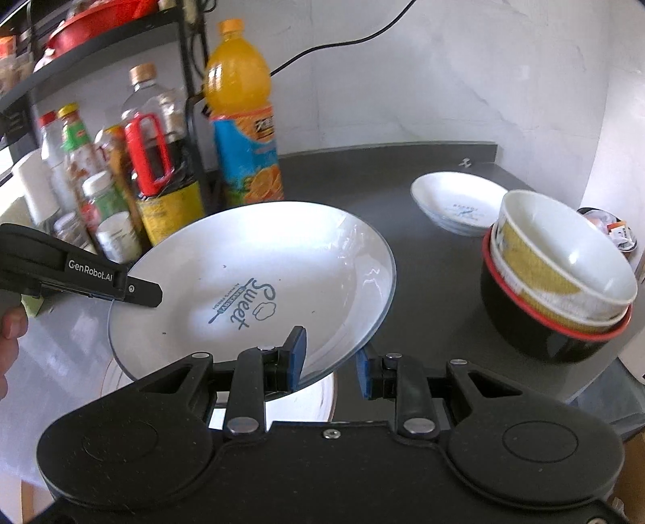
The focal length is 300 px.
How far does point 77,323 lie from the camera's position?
0.276 metres

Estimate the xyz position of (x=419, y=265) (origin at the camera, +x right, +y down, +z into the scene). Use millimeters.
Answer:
(101, 0, 337)

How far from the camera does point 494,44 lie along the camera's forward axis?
425mm

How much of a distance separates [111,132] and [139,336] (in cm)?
29.4

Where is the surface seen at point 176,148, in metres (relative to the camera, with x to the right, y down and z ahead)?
(-0.174, -0.131, 0.287)

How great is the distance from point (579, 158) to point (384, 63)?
737 mm

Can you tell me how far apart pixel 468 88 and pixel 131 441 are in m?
0.675

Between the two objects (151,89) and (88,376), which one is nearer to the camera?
(88,376)

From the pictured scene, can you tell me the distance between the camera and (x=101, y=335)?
0.872 ft

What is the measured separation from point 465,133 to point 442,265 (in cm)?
38.9

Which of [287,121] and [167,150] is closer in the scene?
[167,150]

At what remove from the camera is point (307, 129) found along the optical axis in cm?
48.6

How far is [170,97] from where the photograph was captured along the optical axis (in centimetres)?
26.7

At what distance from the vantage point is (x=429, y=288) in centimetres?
30.8

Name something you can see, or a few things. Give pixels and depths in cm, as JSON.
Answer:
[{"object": "orange juice bottle", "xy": [242, 121], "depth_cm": 29.3}, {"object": "small white plate", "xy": [460, 202], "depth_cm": 43.3}, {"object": "grey counter", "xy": [435, 290], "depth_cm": 30.5}]

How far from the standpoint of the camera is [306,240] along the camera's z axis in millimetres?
221

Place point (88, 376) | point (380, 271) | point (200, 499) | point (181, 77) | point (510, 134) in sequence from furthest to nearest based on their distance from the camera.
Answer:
point (510, 134), point (181, 77), point (88, 376), point (380, 271), point (200, 499)

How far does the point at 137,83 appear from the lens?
9.16 inches
